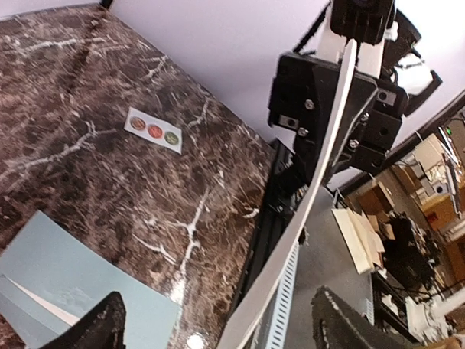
forward reach from the fingertips to the red sticker near (154, 130) ... 40.4 cm.
left or right from the fingertips to the red sticker near (154, 130) ... Left.
